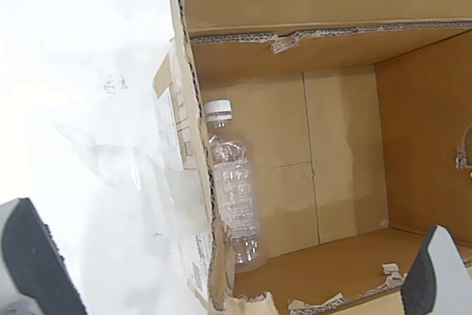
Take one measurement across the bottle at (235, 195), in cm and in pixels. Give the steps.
Actual size ≈ 19.2 cm
Edges: (221, 100), (247, 270)
Size in the image = √((247 - 221)² + (270 - 100)²) = 172 px
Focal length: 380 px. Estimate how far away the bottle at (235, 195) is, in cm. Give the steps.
Distance = focal length × actual size / size in the image = 380 × 19.2 / 172 = 42.4 cm
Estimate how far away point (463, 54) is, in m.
0.373
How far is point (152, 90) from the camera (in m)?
0.414
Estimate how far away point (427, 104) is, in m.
0.429
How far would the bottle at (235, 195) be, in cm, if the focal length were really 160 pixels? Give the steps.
Distance = focal length × actual size / size in the image = 160 × 19.2 / 172 = 17.9 cm
